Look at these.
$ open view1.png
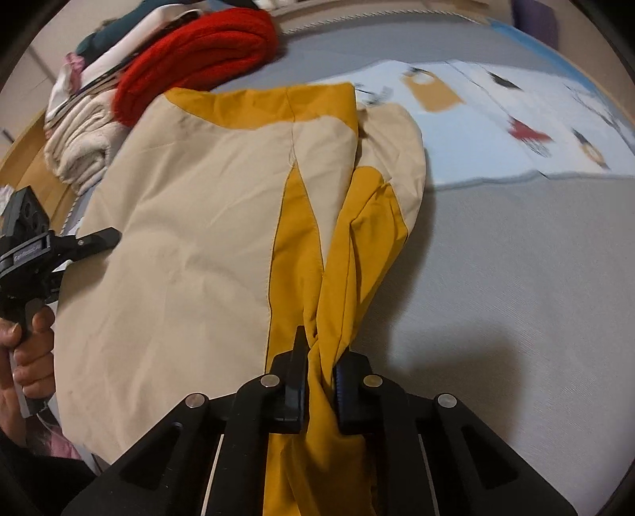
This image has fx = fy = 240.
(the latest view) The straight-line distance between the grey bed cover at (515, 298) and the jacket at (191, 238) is 0.244 meters.
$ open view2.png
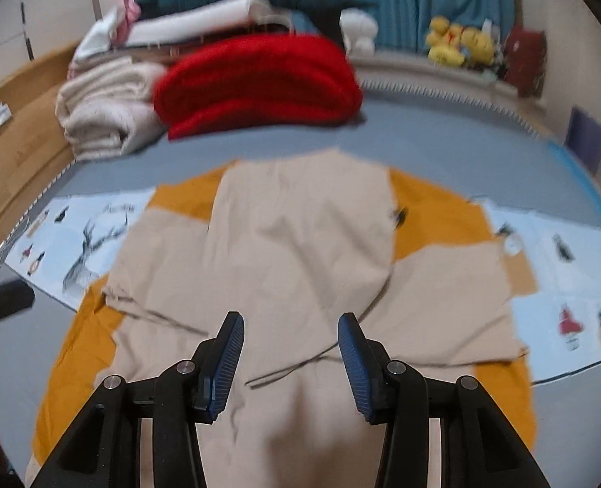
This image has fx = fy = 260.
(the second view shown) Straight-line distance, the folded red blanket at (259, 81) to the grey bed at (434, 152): 0.455 meters.
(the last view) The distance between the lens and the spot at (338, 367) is 0.231 meters.
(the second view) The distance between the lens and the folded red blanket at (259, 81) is 0.542 meters.
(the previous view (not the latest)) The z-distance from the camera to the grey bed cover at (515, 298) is 0.133 meters.
